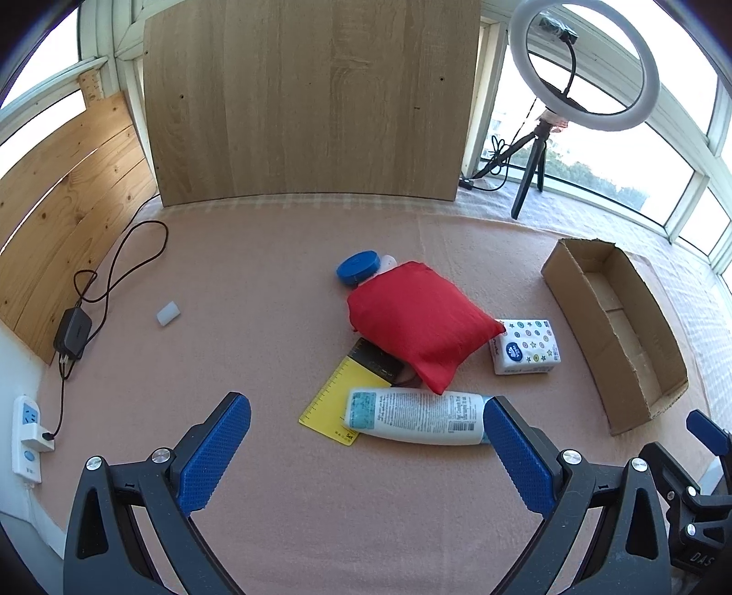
Check: the red pouch at (421, 320) nearer than 30 centimetres to camera? (Y/N)

Y

Please tell me the depth of point (570, 229) as seen from the camera. No need to be exact. Don't use digits.

forty-four centimetres

I'm trying to figure out if point (299, 89) or the yellow ruler at (330, 403) is closer to the camera. Which?

the yellow ruler at (330, 403)

Quick one: depth of point (407, 203)? No need to be exact. Don't use digits.

forty-three centimetres

For point (449, 362) and point (243, 365), which is farther from the camera?

point (243, 365)

Estimate the distance between the camera and point (455, 304). No need to be exact. Don't use digits.

twenty-five centimetres

